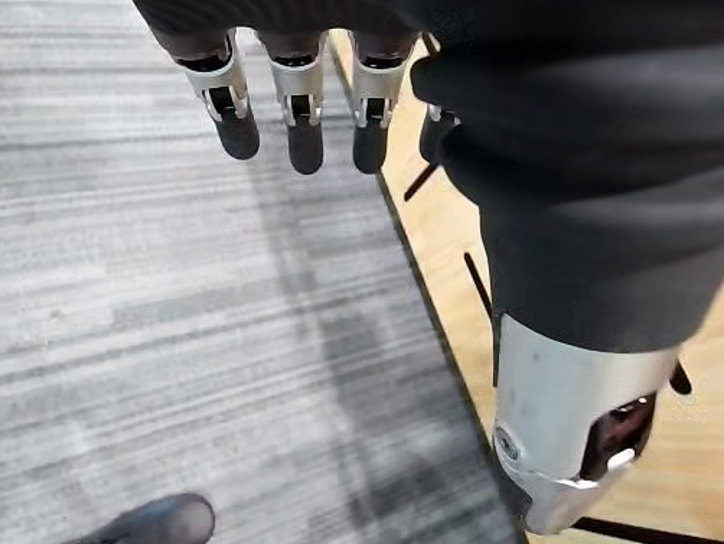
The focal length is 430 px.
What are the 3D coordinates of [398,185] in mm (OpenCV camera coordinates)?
(62, -147, 741)

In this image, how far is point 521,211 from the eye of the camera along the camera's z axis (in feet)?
0.22

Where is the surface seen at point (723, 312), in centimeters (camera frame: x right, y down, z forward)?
(25.8, 2.9, 31.8)

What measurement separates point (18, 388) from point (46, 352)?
0.158ft

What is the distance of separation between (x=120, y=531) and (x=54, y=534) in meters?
0.07

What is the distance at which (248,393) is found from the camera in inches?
22.88

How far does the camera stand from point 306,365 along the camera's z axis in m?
0.62

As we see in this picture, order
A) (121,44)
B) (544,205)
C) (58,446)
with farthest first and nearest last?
(121,44), (58,446), (544,205)

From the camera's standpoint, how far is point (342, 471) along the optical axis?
59.0cm

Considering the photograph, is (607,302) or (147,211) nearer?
(607,302)

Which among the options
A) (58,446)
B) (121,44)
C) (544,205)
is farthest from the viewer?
(121,44)

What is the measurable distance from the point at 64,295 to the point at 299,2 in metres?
0.60

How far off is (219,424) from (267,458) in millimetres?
75

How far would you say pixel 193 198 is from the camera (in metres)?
0.66

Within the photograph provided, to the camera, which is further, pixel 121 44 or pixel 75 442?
pixel 121 44

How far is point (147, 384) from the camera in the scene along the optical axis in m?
0.54

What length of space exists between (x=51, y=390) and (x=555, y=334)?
23.74 inches

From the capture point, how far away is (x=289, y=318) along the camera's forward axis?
2.094 feet

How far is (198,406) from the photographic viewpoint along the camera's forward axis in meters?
0.55

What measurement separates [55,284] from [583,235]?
64.7cm

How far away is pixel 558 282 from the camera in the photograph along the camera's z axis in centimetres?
7.3

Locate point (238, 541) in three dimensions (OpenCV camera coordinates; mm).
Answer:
(-148, 324, 518)

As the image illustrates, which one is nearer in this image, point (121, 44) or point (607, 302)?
point (607, 302)
